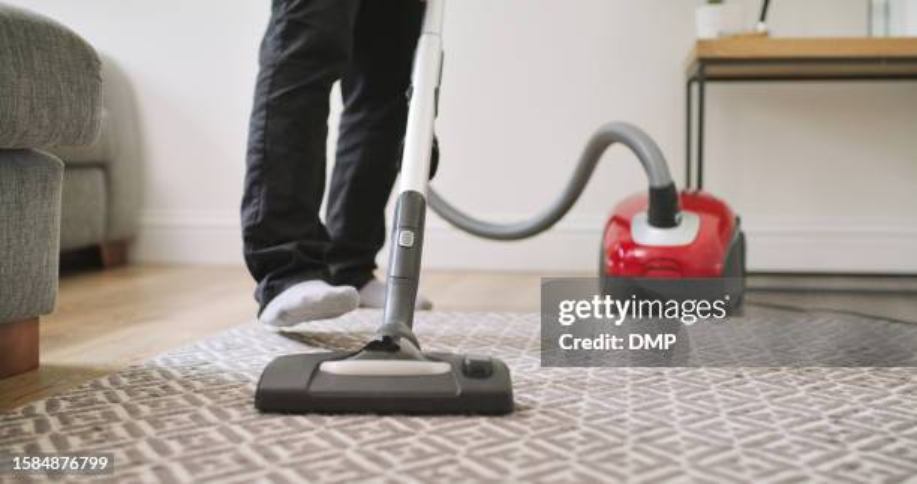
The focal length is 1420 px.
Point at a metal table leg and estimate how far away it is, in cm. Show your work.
Pixel: (700, 125)
Opposite edges: (700, 189), (701, 63)
Apparent span = √((701 - 700)² + (189 - 63)²) = 126 px
True span ≈ 24.9 cm
Distance = focal length × true span / apparent span = 1420 × 24.9 / 126 = 280.6 cm
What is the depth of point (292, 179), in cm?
207.7
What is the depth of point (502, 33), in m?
3.252
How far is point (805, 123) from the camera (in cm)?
315.1
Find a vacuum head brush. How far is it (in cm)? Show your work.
Pixel: (384, 384)
Opposite edges: (258, 384), (510, 384)
Apparent span = 510 - 258 = 252 px
True span ≈ 30.6 cm
Distance = focal length × true span / apparent span = 1420 × 30.6 / 252 = 172.4 cm
